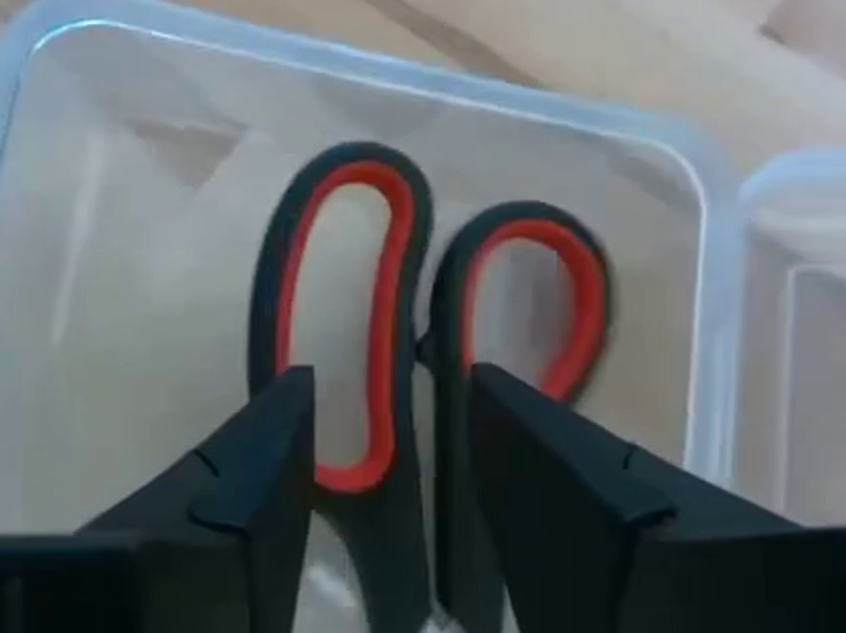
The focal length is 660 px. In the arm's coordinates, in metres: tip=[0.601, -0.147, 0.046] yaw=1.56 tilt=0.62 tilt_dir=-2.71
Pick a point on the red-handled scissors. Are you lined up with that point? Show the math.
Red-handled scissors: at (351, 312)
Going straight down, the gripper lands at: (445, 408)
Error right in the image ≈ -0.022 m
Error up in the image ≈ 0.023 m
Image right, in the arm's axes = (cos(yaw), sin(yaw)) = (cos(1.56), sin(1.56)) = (0.011, 1.000)
Image up, in the arm's axes = (-sin(yaw), cos(yaw)) = (-1.000, 0.011)
Move = error right * image right + error up * image up = -0.022 * (0.011, 1.000) + 0.023 * (-1.000, 0.011) = (-0.023, -0.022) m
Goal = tip + move = (0.601, -0.147) + (-0.023, -0.022) = (0.578, -0.169) m
Distance to move = sqrt((-0.023)^2 + (-0.022)^2) = 0.032 m
Lined up (within 0.02 m)? 0.032 >= 0.02, so no
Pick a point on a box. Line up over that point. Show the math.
Box: at (25, 231)
Going straight down, the gripper lands at: (445, 408)
Error right in the image ≈ -0.119 m
Error up in the image ≈ 0.050 m
Image right, in the arm's axes = (cos(yaw), sin(yaw)) = (cos(1.56), sin(1.56)) = (0.011, 1.000)
Image up, in the arm's axes = (-sin(yaw), cos(yaw)) = (-1.000, 0.011)
Move = error right * image right + error up * image up = -0.119 * (0.011, 1.000) + 0.050 * (-1.000, 0.011) = (-0.051, -0.118) m
Goal = tip + move = (0.601, -0.147) + (-0.051, -0.118) = (0.550, -0.265) m
Distance to move = sqrt((-0.051)^2 + (-0.118)^2) = 0.129 m
Lined up before the move (within 0.02 m)? 0.129 >= 0.02, so no
